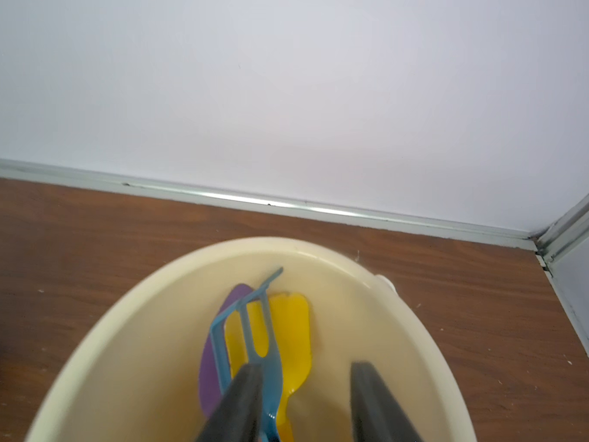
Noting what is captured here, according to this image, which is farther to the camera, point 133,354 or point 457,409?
point 133,354

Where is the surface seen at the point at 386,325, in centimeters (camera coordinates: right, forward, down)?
(6.1, 19.6, 6.5)

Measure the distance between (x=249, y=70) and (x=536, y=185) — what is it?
456 millimetres

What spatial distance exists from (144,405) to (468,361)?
37.0 centimetres

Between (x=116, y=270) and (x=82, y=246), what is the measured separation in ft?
0.23

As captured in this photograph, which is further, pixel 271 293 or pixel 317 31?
pixel 317 31

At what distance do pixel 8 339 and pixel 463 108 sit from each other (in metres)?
0.60

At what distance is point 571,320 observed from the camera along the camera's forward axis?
0.43 metres

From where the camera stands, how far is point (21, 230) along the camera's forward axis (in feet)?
1.39

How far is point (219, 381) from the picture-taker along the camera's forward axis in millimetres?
201

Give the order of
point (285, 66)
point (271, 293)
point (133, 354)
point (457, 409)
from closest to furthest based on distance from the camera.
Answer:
point (457, 409) < point (133, 354) < point (271, 293) < point (285, 66)

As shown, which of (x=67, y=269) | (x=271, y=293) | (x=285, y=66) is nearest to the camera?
(x=271, y=293)

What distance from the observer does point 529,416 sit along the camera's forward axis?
0.34m

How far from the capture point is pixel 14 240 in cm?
41.2

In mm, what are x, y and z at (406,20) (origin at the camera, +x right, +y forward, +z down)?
(122, 310, -202)

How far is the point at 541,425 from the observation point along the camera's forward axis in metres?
0.34

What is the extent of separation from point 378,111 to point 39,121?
0.48 meters

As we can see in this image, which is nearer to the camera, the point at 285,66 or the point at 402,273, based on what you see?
the point at 285,66

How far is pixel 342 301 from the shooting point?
0.21 meters

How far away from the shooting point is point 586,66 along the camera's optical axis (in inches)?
13.08

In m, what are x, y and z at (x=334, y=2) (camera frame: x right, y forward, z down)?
(0.043, 0.302, -0.216)

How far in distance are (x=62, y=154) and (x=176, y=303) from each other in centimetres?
40.8

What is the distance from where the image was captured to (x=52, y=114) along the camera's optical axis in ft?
1.34
